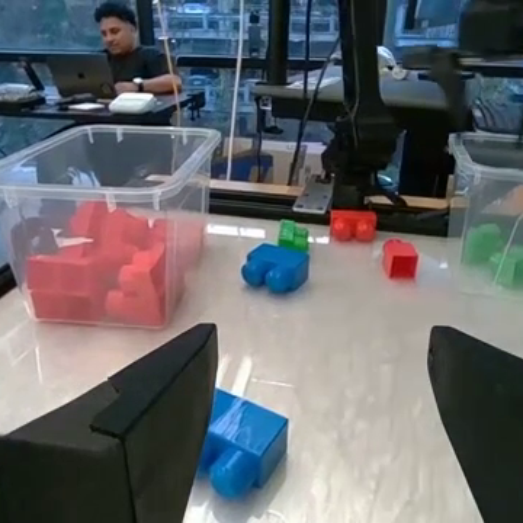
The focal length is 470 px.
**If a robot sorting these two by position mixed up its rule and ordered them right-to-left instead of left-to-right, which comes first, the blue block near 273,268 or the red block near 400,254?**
the red block

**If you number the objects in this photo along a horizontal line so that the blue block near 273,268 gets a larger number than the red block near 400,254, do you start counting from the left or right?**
right

